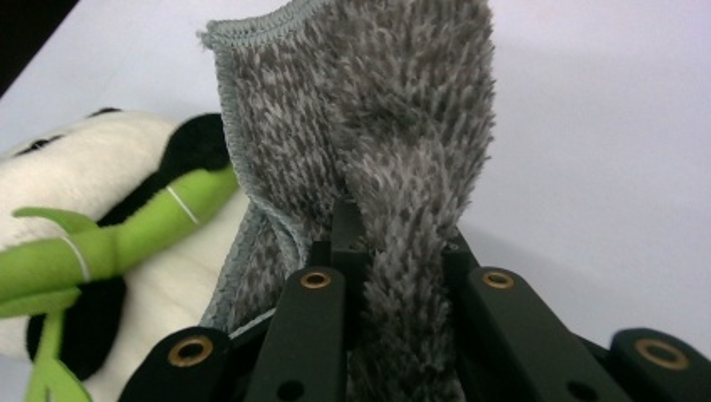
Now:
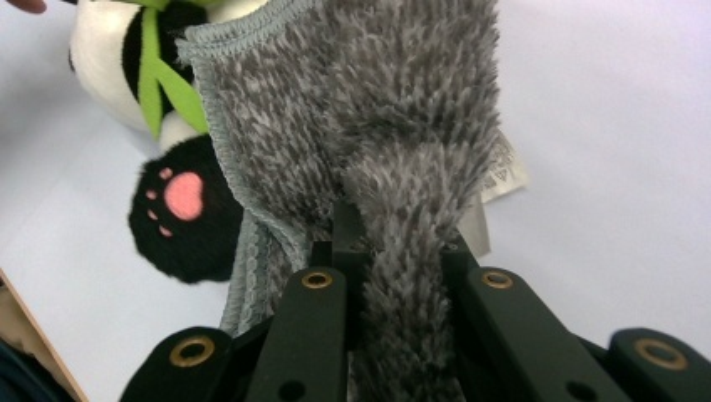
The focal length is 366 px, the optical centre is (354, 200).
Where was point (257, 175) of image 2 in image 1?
moved
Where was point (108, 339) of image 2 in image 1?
out of view
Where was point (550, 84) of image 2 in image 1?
[479, 251]
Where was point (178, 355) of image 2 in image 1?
on the gripper
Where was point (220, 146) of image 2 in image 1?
moved
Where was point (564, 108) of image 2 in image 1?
hidden
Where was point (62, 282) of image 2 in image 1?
out of view
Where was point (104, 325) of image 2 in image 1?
out of view
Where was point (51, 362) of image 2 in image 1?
out of view
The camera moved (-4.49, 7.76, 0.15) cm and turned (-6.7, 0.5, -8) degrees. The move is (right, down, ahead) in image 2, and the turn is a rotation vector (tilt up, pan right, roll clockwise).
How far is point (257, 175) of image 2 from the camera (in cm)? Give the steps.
Match in image 1: it moved, so can't triangulate
Depth by eye ≈ 12.5 cm
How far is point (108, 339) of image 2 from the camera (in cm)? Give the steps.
Match in image 1: out of view, so can't triangulate
Depth by eye ≈ 22.9 cm
